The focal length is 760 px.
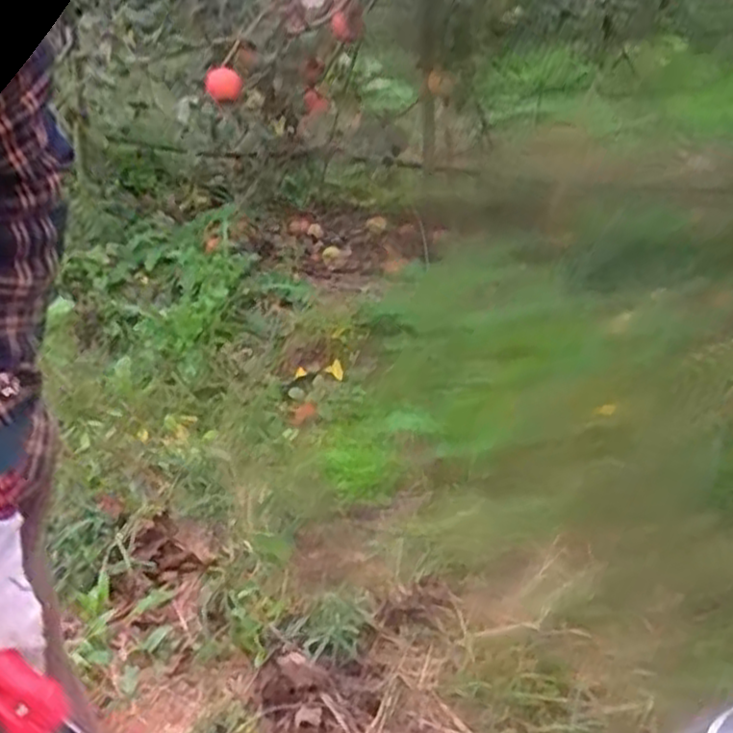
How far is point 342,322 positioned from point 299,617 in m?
0.93

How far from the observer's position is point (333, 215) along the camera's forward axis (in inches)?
106.81

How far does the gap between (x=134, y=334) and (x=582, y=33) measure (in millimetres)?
1771

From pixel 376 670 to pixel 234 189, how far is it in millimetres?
2039

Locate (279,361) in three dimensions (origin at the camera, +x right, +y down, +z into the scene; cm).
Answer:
(-21.6, -1.3, 189.9)

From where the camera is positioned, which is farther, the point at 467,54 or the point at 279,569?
the point at 467,54

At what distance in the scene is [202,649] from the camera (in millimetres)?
1093

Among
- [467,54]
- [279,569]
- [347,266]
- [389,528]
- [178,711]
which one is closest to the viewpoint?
[178,711]

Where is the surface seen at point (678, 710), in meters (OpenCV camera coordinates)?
(0.359, 0.395, 0.879)

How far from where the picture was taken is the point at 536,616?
99.7 cm

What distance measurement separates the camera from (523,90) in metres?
2.48

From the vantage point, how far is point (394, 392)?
1695 mm

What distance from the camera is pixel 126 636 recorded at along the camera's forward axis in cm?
112.5

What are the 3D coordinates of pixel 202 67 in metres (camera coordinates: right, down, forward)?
(-0.427, -0.777, 1.991)

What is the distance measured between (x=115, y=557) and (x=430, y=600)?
48.1cm

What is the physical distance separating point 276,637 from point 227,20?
4.134 ft

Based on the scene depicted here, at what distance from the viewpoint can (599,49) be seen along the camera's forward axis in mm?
2434

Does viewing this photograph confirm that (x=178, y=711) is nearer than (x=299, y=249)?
Yes

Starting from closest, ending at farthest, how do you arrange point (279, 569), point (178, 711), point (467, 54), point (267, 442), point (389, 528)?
point (178, 711), point (279, 569), point (389, 528), point (267, 442), point (467, 54)

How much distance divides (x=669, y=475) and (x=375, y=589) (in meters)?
0.55

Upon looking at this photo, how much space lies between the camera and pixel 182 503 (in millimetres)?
1345

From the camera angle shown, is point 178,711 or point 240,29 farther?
point 240,29

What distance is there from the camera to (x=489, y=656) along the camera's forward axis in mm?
1004
